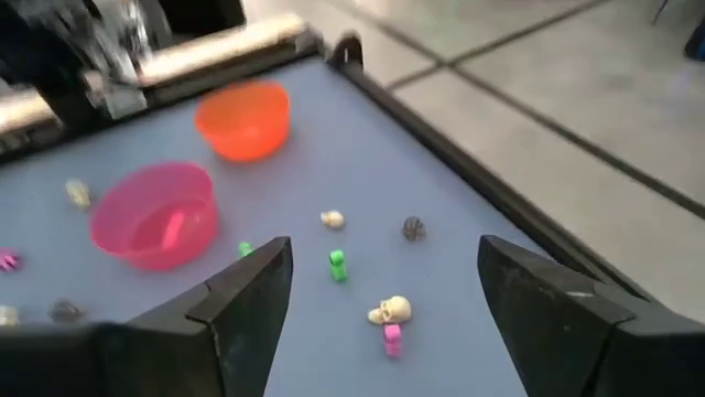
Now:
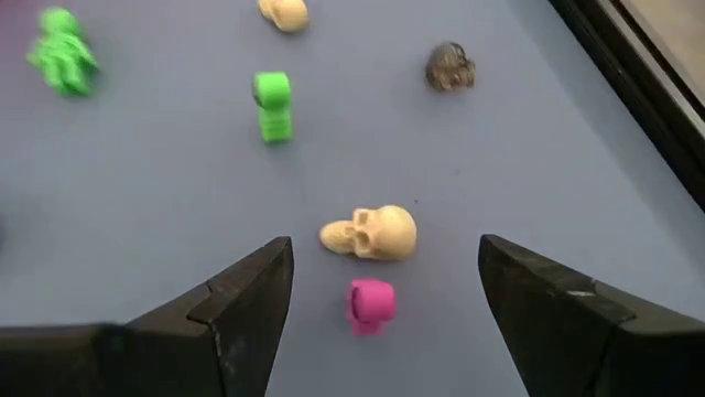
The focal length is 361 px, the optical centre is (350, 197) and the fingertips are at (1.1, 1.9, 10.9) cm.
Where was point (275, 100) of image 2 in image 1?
[338, 261]
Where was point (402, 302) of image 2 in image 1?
[412, 341]
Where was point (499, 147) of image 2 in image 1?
[446, 261]
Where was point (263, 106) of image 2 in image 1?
[333, 264]
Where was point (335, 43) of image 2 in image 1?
[358, 228]
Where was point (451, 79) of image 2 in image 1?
[414, 234]
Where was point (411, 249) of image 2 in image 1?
[409, 313]
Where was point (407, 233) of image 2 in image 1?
[404, 306]
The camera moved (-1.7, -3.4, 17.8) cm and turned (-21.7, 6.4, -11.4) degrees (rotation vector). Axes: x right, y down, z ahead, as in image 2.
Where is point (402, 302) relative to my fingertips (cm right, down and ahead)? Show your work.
Match in image 1: (412, 341)
Lens distortion: small
Without the rotation = (412, 341) rotated by (21.7, -6.4, 11.4) degrees = (354, 202)
Parallax in y = 202 - 302 = -100 px
Pixels from centre = 202 - 197 = 5 px
Depth = (focal length * move down - pixels from centre * move ahead) / parallax = (361 * (-3.4) - 5 * 17.8) / (-100) = (-1227.4 - 89) / (-100) = -1316.4 / (-100) = 13.2 cm
Right of the camera = (x - centre x) * depth / focal length = (402 - 350) * 13.2 / 361 = 1.9 cm
Down from the camera = (y - centre y) * depth / focal length = (302 - 197) * 13.2 / 361 = 3.8 cm
From the fingertips = (right, down, depth) - fingertips = (1.9, 3.8, 13.2) - (1.1, 1.9, 10.9) = (0.8, 1.9, 2.3) cm
Between the fingers? no
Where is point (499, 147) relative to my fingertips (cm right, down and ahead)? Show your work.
Match in image 1: (446, 261)
Lens distortion: small
Without the rotation = (446, 261) rotated by (21.7, -6.4, 11.4) degrees = (403, 137)
Parallax in x = 403 - 499 = -96 px
Pixels from centre = 403 - 350 = 53 px
Depth = (focal length * move right - pixels from centre * move ahead) / parallax = (361 * (-1.7) - 53 * 17.8) / (-96) = (-613.7 - 943.4) / (-96) = -1557.1 / (-96) = 16.2 cm
Right of the camera = (x - centre x) * depth / focal length = (499 - 350) * 16.2 / 361 = 6.7 cm
Down from the camera = (y - centre y) * depth / focal length = (147 - 197) * 16.2 / 361 = -2.2 cm
From the fingertips = (right, down, depth) - fingertips = (6.7, -2.2, 16.2) - (1.1, 1.9, 10.9) = (5.6, -4.1, 5.3) cm
Between the fingers? no
